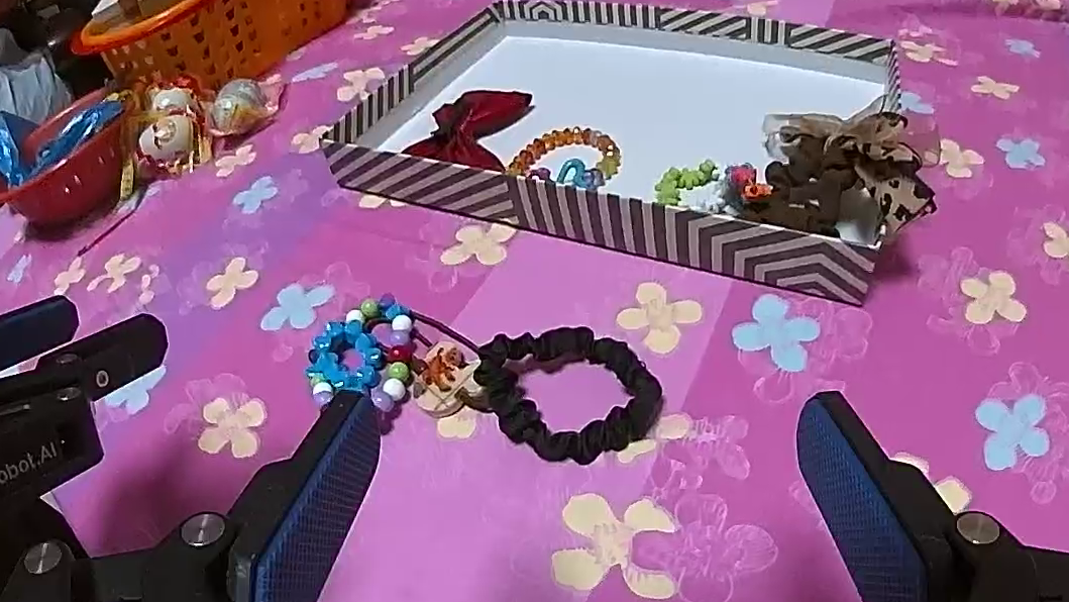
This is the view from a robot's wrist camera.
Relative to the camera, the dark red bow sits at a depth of 404 mm.
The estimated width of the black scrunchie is 69 mm.
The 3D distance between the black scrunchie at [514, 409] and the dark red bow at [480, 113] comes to 229 mm.
